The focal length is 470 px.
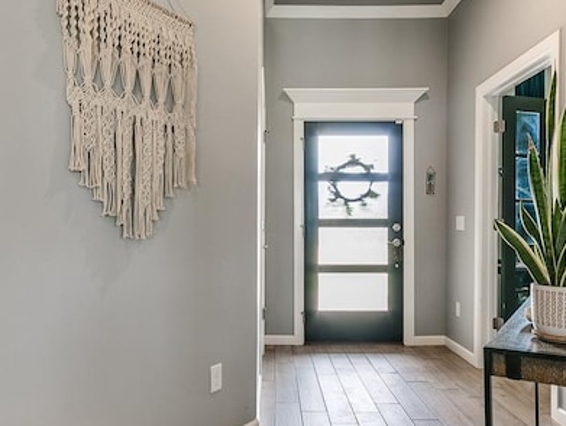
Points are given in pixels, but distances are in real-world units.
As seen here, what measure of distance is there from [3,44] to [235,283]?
130cm

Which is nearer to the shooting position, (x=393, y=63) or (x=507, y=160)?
(x=507, y=160)

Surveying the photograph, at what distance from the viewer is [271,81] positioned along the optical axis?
13.6 feet

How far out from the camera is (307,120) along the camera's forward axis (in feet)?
13.7

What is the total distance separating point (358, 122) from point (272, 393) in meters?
2.43

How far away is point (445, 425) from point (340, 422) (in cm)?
55

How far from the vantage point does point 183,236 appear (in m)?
1.95

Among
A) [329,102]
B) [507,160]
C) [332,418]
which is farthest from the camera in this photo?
[329,102]

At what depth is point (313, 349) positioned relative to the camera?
156 inches

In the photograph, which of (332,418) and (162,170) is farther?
(332,418)

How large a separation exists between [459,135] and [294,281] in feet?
6.05

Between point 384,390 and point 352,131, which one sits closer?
point 384,390

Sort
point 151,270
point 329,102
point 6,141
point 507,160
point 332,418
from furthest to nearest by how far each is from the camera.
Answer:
point 329,102 > point 507,160 > point 332,418 > point 151,270 > point 6,141

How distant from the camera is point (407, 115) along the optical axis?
4.16 metres

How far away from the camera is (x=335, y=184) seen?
13.8ft

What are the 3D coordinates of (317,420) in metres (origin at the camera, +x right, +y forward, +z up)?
(0.19, 2.50, -1.12)

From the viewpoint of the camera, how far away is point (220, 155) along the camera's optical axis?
7.06ft

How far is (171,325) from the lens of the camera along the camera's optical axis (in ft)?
6.17

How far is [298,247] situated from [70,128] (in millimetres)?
2769

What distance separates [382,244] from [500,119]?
138 centimetres

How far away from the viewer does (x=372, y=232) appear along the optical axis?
418cm

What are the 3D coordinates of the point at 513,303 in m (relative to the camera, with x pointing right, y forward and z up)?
(1.72, 3.51, -0.68)

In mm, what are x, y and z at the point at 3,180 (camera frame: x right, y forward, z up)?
(-825, 1381, 95)
